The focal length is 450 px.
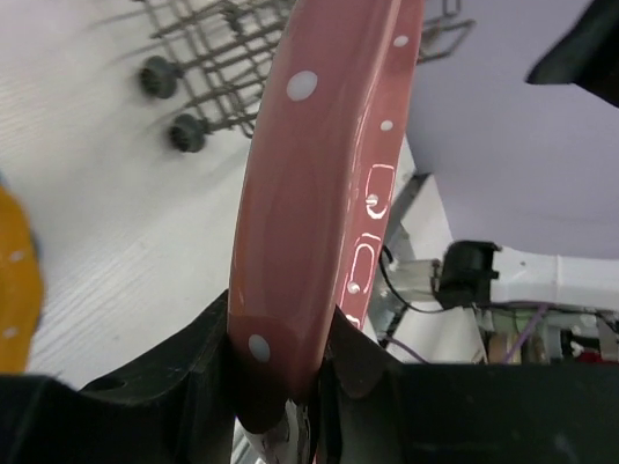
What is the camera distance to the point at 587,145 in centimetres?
76.7

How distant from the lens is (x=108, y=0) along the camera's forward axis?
0.36 meters

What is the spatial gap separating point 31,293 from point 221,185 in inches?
8.61

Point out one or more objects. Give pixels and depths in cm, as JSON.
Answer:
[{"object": "pink plate", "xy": [324, 172], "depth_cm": 8.6}]

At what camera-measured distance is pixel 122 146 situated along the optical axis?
361 millimetres

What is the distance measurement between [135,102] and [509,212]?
2.440ft

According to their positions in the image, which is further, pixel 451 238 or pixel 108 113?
pixel 451 238

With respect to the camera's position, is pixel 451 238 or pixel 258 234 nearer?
pixel 258 234

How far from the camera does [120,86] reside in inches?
14.35

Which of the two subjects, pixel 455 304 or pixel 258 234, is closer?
pixel 258 234

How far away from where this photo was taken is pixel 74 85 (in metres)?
0.33

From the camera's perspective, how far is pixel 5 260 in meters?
0.26

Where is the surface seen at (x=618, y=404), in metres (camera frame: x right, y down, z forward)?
(0.022, 0.013, 0.033)

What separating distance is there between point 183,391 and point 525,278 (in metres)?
0.60

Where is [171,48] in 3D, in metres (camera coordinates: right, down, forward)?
(-0.125, -0.166, 0.407)

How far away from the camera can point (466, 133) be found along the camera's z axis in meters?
0.84

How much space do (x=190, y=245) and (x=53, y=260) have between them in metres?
0.12

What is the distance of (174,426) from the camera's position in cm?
6.3
